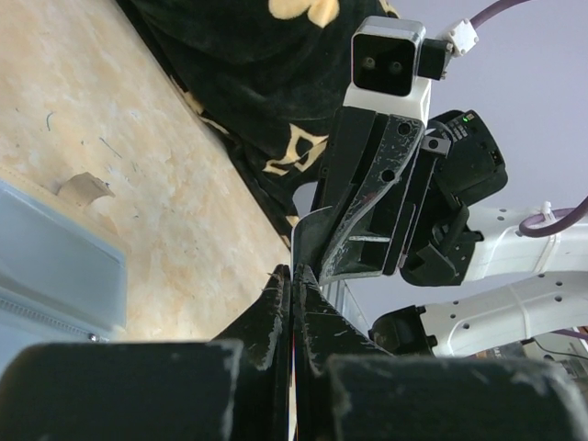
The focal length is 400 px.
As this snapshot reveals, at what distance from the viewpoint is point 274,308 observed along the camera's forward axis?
10.0 centimetres

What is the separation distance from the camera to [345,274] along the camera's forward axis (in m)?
0.23

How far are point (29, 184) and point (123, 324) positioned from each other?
10.3 cm

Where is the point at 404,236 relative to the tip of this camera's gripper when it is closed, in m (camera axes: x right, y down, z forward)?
(0.072, -0.009, 0.106)

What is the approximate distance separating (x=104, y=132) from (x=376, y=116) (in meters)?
0.22

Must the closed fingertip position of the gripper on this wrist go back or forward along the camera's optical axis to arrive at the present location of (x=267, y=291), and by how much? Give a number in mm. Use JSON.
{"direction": "back", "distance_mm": 35}

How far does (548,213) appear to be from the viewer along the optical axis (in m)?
0.38

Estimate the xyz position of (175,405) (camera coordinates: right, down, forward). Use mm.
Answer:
(-9, 15, 31)

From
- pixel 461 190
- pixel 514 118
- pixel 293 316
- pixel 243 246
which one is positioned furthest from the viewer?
pixel 514 118

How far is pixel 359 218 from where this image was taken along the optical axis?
0.22 metres

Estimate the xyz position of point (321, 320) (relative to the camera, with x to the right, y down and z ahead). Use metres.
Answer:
(0.006, 0.023, 0.093)

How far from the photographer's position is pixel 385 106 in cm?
25.5

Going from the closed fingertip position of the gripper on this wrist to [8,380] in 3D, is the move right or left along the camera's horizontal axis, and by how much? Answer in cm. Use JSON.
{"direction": "left", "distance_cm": 2.3}

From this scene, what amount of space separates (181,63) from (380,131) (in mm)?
322

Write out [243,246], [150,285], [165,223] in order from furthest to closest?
[243,246] → [165,223] → [150,285]

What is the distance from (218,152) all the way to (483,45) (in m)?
0.47

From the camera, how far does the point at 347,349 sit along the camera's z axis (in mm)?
76

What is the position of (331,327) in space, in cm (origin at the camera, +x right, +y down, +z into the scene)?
(0.8, 2.4, 8.9)

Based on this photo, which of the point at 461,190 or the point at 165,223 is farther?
the point at 165,223

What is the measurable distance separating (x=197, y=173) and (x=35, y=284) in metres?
0.26

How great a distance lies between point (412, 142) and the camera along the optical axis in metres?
0.24

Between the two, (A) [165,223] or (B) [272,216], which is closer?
(A) [165,223]

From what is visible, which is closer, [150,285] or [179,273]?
[150,285]

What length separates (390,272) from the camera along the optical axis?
0.26 meters

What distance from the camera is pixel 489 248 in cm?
36.1

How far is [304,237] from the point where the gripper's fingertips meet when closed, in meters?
0.06

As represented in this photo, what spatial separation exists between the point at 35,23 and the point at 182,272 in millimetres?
229
